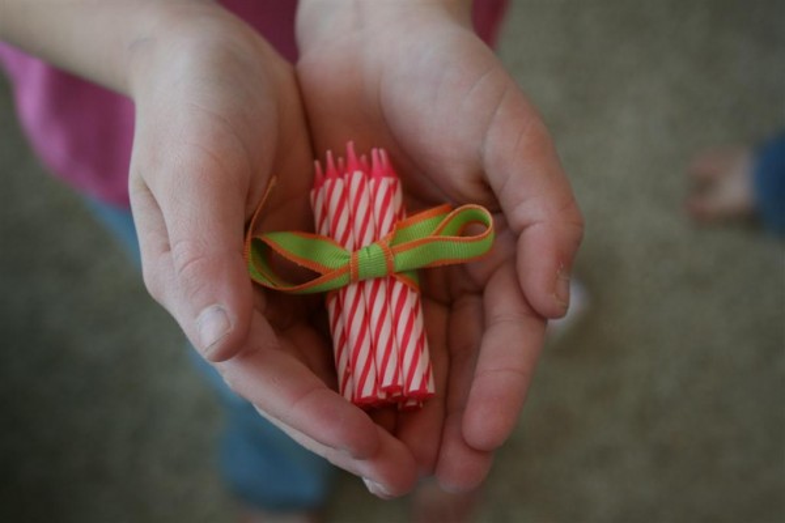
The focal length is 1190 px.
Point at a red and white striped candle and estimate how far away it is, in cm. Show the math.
Pixel: (372, 303)
Edges: (348, 147), (390, 403)
Size in the image = √((390 − 348)² + (403 − 147)²) = 259 px
True size ≈ 5.9 cm
Depth = focal length × true size / size in the image = 1190 × 5.9 / 259 = 27.1 cm
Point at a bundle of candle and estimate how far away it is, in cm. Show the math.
Pixel: (372, 272)
Edges: (348, 144), (398, 405)
Size in the image = √((398 − 348)² + (405 − 144)²) = 266 px
True size ≈ 6.0 cm
Depth = focal length × true size / size in the image = 1190 × 6.0 / 266 = 26.8 cm
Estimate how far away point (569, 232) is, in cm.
26.9
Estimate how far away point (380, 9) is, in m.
0.303
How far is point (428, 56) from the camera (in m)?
0.285
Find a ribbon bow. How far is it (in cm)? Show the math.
Pixel: (380, 255)
Edges: (249, 271), (492, 232)
Size in the image = √((492 − 249)² + (271 − 232)²) = 246 px
True size ≈ 5.6 cm
Depth = focal length × true size / size in the image = 1190 × 5.6 / 246 = 27.1 cm
